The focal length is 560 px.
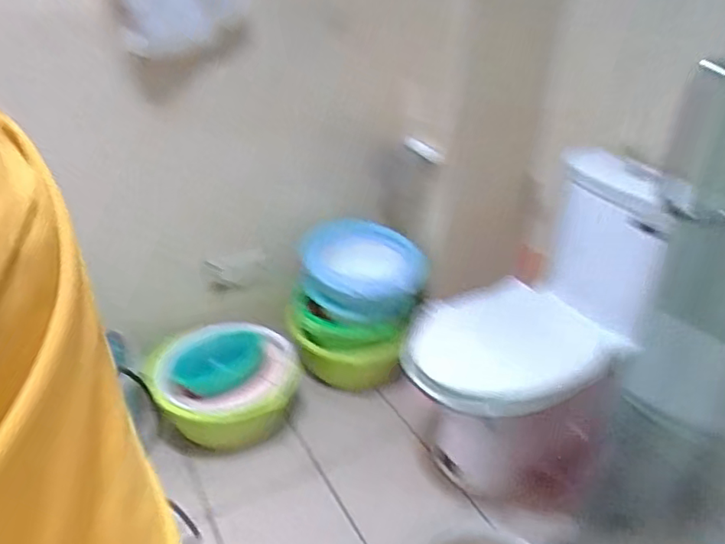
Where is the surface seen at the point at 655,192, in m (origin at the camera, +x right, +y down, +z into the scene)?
(0.718, -0.194, 1.381)

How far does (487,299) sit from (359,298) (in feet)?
1.275

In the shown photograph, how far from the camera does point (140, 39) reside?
1.317m

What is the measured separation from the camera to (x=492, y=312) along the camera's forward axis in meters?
1.699

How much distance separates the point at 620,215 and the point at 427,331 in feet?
2.152

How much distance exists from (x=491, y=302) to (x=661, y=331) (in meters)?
0.459

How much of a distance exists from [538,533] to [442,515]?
25.2 centimetres

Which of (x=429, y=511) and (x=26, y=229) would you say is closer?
(x=26, y=229)

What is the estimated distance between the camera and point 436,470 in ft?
5.228

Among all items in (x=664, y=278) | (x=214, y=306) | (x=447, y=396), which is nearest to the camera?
(x=447, y=396)

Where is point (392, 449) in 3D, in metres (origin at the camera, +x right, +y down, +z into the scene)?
(0.089, 0.523, 1.658)

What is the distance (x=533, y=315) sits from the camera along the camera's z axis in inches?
64.67

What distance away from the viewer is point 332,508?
1.371 metres

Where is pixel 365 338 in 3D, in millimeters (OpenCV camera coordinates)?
(8, 190, 1617)

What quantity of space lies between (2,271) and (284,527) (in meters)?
1.341

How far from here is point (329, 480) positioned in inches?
58.30

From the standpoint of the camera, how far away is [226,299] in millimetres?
1833

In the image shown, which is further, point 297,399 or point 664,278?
point 297,399

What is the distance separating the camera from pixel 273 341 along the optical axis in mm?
1684

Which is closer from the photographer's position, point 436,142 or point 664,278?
point 664,278

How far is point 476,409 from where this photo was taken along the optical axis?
1.202 meters

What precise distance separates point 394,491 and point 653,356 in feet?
2.491

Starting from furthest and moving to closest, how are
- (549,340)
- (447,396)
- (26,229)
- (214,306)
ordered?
(214,306), (549,340), (447,396), (26,229)
